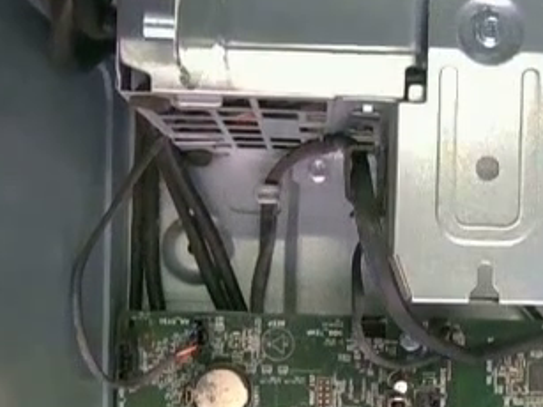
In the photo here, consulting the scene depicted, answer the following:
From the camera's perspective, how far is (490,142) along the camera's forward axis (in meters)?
0.182

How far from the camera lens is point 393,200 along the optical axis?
0.610 ft

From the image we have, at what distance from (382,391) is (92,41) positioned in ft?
0.511

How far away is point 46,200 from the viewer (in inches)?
8.19

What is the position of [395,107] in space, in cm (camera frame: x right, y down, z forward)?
(3.3, -2.5, 18.9)

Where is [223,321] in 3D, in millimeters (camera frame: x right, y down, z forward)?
(-18, 45, 266)

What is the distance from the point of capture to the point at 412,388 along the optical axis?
0.843ft

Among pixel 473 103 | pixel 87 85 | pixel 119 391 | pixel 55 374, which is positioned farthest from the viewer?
pixel 119 391

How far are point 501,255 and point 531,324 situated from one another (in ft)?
0.303

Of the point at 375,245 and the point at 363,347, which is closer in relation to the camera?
the point at 375,245

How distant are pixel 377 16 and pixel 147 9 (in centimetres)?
5.8

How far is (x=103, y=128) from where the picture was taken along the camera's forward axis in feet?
0.863

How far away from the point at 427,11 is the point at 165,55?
69 millimetres

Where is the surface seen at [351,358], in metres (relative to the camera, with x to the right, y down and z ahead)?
(0.030, 0.059, 0.261)

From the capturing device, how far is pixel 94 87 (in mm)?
252

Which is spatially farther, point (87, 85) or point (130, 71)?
point (87, 85)

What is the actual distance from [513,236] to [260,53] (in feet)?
0.268

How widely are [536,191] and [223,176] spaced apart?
14.0 centimetres

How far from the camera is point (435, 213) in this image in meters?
0.182

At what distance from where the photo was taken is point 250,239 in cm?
28.4

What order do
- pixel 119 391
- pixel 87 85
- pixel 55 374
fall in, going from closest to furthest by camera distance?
pixel 55 374
pixel 87 85
pixel 119 391

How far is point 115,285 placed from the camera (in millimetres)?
271
